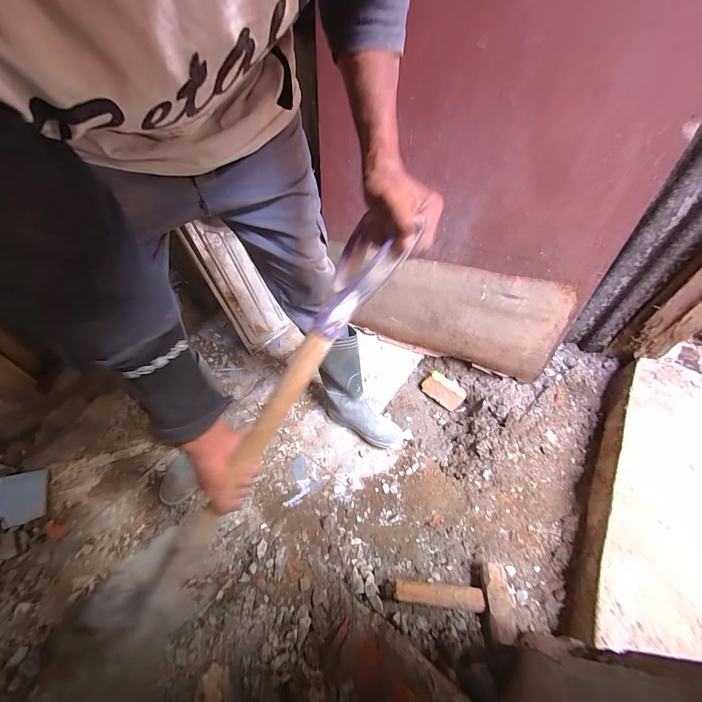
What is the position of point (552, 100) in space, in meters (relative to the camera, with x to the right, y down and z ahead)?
(0.408, -0.508, 0.626)

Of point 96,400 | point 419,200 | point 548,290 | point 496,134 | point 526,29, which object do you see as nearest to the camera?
point 419,200

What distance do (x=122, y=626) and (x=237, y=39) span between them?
847 mm

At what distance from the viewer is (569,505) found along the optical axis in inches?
29.85

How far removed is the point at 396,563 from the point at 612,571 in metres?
0.419

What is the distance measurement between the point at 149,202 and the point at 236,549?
0.743m

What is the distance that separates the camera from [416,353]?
1.152 m

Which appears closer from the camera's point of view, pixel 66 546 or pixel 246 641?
pixel 246 641

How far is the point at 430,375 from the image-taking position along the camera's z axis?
1135 millimetres

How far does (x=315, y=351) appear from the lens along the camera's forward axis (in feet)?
1.323

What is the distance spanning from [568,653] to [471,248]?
33.10 inches

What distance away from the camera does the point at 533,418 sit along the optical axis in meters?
0.933

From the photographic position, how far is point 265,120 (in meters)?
0.446

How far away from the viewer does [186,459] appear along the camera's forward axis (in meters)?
0.837

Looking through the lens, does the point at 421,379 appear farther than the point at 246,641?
Yes

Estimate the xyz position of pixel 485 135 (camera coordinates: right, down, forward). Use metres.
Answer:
(0.307, -0.492, 0.706)

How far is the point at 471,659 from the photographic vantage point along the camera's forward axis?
556 millimetres

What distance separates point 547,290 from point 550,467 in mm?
474

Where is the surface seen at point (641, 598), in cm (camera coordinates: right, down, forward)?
(53.0, 45.1, 56.5)

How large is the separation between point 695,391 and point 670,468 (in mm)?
277

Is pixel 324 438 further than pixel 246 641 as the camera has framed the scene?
Yes

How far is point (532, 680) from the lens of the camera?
0.480m

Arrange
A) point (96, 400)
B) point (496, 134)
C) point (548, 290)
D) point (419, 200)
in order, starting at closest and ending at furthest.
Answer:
point (419, 200) < point (496, 134) < point (548, 290) < point (96, 400)
